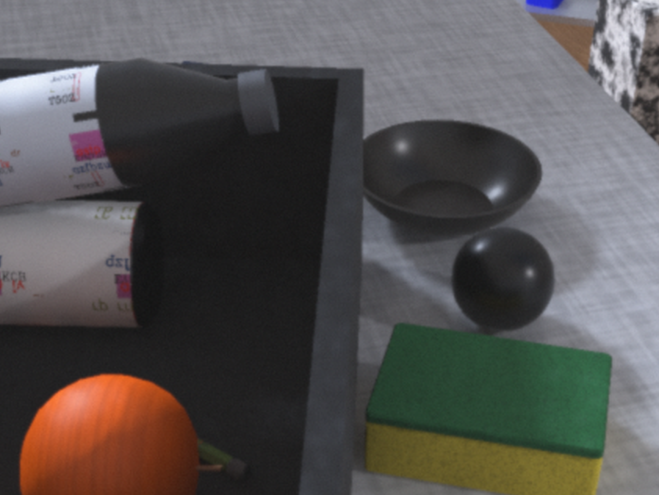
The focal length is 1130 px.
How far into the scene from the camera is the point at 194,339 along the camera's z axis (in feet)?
1.996

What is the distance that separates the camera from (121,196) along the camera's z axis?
650 mm

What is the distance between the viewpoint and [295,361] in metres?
0.592

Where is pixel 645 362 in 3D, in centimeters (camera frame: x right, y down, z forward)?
(17.0, 6.1, 59.2)

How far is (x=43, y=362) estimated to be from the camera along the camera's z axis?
0.594 metres

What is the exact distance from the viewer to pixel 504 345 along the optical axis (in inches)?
21.48

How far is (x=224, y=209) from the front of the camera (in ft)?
2.135

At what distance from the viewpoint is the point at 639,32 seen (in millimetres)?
1836

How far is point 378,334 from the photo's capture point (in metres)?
0.615

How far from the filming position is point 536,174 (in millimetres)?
692
